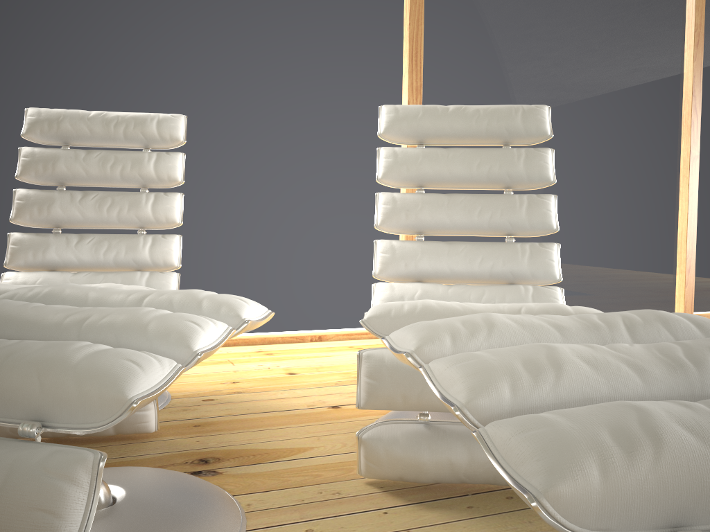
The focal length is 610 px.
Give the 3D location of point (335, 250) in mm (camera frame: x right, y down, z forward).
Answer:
(-96, 14, 2971)

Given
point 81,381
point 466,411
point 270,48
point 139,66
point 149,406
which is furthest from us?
point 270,48

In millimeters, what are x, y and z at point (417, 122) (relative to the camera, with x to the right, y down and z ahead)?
(204, -405, 1996)

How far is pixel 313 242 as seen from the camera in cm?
293

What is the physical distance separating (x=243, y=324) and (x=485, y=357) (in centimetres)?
49

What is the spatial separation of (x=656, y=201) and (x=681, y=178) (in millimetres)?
245

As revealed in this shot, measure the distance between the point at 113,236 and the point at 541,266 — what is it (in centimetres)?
141

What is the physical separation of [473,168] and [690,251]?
2.48 meters

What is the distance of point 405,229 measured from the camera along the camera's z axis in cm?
193

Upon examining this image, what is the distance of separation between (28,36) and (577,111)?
2.73 metres

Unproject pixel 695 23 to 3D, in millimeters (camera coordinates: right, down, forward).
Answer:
(2041, -1341, 3681)

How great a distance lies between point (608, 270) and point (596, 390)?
3.10 m

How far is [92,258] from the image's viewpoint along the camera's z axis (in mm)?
2067

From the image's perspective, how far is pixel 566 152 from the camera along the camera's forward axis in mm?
3420

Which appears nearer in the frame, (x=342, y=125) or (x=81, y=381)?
(x=81, y=381)

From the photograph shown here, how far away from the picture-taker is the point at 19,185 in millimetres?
2489

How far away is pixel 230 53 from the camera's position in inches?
109

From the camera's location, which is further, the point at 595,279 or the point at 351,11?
the point at 595,279

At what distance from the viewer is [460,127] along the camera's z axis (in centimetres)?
199

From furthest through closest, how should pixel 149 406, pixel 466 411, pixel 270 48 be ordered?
1. pixel 270 48
2. pixel 149 406
3. pixel 466 411

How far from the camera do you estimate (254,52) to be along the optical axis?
279cm

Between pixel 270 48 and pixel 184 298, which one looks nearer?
pixel 184 298

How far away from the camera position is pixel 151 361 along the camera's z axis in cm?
82
